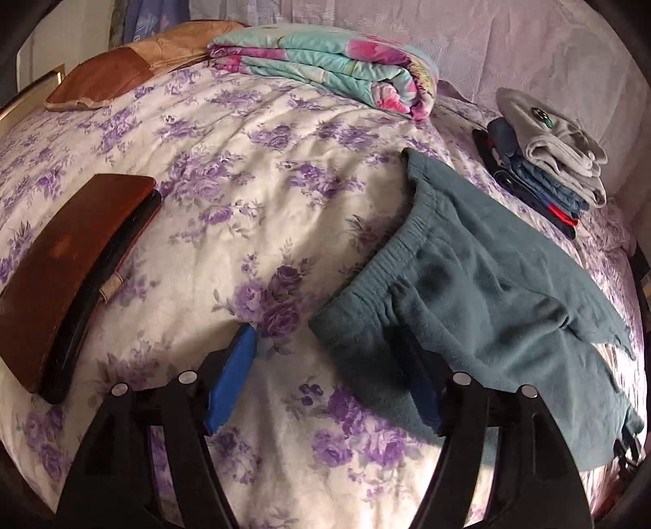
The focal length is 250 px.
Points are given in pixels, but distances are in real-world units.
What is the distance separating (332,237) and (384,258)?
0.119 feet

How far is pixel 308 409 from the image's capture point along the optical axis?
0.288 feet

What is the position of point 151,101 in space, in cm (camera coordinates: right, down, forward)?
(-21.6, -20.8, 20.5)

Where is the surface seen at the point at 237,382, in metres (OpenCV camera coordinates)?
(-0.032, 0.042, 0.082)

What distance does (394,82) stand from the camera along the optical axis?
30.1 centimetres

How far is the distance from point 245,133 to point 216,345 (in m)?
0.193

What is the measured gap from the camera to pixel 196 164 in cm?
16.6

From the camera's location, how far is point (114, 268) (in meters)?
0.103

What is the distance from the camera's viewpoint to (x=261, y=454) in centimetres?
7.2

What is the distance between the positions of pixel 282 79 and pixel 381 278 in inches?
14.83

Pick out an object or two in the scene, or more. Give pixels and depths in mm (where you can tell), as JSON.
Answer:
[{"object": "bed", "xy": [261, 195], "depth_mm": 157}, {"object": "brown pillow", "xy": [122, 73]}, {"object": "brown leather case", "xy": [69, 277]}, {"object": "teal pants", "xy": [488, 301], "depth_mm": 148}, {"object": "folded turquoise-and-pink blanket", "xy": [326, 69], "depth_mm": 320}]

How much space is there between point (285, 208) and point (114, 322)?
4.68 inches

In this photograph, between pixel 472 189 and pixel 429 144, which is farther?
pixel 429 144

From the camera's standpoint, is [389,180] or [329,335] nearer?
[329,335]

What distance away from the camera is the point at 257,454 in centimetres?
7.2

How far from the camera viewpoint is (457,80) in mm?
515

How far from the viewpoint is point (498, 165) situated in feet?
1.073

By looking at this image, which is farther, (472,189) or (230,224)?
(472,189)
